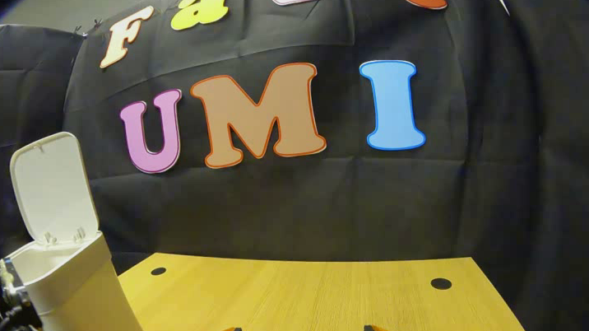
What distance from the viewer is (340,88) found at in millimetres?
707

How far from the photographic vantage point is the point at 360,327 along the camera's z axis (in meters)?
0.40

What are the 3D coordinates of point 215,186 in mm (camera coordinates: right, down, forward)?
(-235, 63, 793)

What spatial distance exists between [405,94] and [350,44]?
0.22 meters

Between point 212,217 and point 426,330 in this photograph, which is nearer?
point 426,330

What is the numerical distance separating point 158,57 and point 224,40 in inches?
9.95

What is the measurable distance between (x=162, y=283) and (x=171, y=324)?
0.740ft

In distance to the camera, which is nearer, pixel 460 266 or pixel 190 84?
pixel 460 266

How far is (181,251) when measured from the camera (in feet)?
2.75

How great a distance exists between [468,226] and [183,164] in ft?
2.86

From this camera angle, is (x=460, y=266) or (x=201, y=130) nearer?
(x=460, y=266)

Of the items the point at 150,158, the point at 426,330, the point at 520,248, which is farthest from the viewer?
the point at 150,158

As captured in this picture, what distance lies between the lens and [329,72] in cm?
71.2

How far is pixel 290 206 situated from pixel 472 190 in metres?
0.52

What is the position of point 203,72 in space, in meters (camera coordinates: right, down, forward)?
(-0.274, -0.347, 0.779)

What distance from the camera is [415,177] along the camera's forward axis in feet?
2.20

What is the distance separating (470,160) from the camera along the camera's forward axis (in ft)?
2.06

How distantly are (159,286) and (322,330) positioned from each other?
48.6 cm

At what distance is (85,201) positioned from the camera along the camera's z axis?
1.008 feet

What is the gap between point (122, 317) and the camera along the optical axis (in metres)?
0.29

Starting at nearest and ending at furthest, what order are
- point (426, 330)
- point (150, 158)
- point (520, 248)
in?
1. point (426, 330)
2. point (520, 248)
3. point (150, 158)

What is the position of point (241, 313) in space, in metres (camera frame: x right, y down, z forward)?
(-0.116, 0.343, 0.480)

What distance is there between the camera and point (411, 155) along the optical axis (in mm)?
671
